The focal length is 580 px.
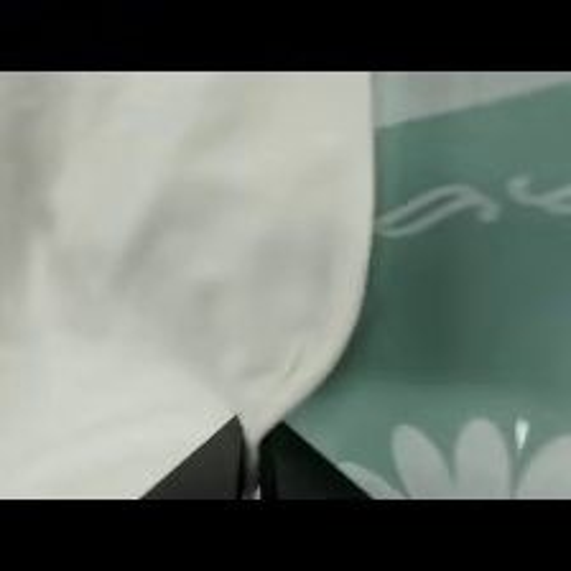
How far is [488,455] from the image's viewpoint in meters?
0.16

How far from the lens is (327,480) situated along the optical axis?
14.1 cm

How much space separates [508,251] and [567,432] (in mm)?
50

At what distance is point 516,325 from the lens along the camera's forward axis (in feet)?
0.48

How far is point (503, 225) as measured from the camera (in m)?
0.14

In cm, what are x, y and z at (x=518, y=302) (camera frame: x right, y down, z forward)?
(6.7, -0.4, 14.6)

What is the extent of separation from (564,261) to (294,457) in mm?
82

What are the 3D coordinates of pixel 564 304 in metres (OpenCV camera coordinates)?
(0.076, -0.003, 0.142)

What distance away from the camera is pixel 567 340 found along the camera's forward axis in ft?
0.47

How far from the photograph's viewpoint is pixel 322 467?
0.15 metres

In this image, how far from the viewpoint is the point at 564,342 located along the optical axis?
0.14 metres

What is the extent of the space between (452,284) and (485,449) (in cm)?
4.8

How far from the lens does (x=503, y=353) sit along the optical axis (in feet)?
0.49

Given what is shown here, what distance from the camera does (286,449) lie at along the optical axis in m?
0.16

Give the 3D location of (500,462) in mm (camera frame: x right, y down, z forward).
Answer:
(69, 40, 160)
